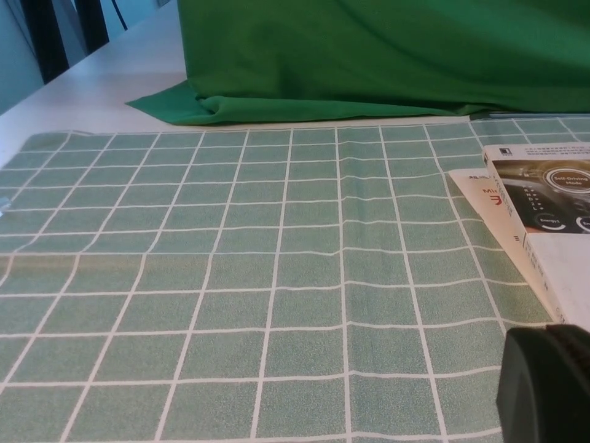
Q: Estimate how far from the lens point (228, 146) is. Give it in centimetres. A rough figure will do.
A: Looks like 54 centimetres.
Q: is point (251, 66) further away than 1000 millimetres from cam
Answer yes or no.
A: no
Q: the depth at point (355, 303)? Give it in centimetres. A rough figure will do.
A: I'd estimate 34 centimetres.
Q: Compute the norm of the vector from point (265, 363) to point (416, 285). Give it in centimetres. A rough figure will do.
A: Estimated: 11 centimetres.
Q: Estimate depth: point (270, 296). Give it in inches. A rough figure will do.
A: 14 inches or so.
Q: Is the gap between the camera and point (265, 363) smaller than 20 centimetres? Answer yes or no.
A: no
